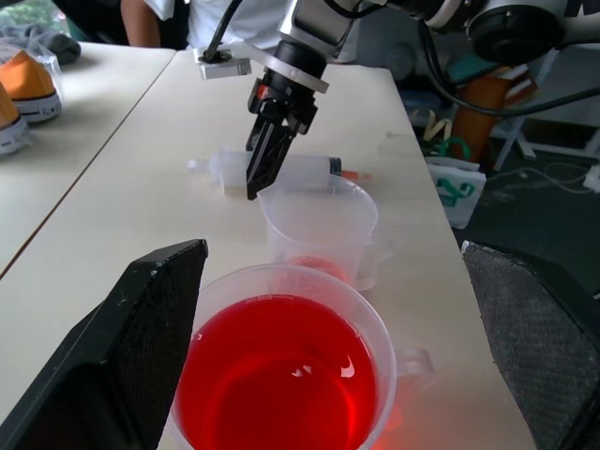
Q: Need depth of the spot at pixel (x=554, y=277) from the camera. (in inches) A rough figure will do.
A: about 3 in
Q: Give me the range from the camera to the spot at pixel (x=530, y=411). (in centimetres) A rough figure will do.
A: about 7 cm
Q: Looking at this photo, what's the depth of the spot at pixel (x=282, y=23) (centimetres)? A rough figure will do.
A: about 31 cm
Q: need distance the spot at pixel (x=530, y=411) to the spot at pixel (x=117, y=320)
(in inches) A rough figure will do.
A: about 3 in
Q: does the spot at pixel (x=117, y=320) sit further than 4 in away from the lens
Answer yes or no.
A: no
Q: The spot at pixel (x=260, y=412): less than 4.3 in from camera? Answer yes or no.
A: no
